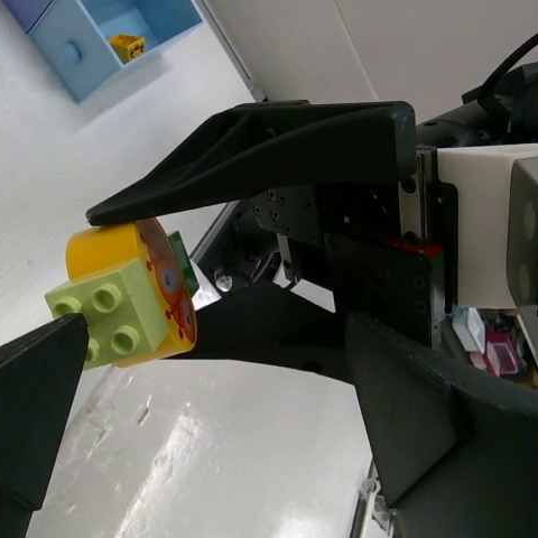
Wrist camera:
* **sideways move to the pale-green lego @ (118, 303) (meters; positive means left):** 0.031
